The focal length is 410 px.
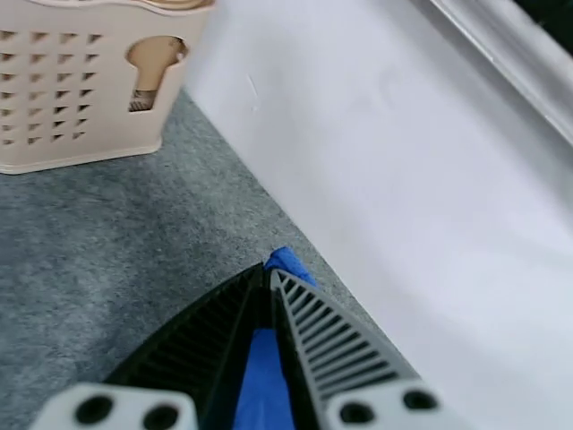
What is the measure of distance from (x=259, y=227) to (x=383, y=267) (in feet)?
0.436

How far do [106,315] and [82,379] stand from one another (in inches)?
1.67

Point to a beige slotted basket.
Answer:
(90,81)

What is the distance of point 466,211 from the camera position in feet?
1.142

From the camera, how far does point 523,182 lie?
317mm

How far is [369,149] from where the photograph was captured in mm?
378

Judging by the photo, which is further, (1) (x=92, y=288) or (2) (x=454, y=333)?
(2) (x=454, y=333)

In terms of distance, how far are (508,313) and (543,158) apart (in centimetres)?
13.5

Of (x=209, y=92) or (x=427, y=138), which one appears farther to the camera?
(x=209, y=92)

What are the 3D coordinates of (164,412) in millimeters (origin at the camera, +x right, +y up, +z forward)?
(-21, -36, 73)

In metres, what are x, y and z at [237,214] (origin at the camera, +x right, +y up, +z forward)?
(-0.040, -0.003, 0.385)

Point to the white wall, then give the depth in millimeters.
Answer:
(403, 179), 368 millimeters

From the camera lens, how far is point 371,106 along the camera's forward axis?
36.4cm

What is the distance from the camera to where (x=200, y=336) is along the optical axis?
97mm

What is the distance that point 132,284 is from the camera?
30.4cm

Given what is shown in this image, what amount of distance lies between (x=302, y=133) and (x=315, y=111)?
28 millimetres

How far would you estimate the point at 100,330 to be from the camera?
278 mm

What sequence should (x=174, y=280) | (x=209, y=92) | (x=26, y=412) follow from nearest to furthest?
(x=26, y=412)
(x=174, y=280)
(x=209, y=92)

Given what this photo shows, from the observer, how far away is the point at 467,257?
356 mm
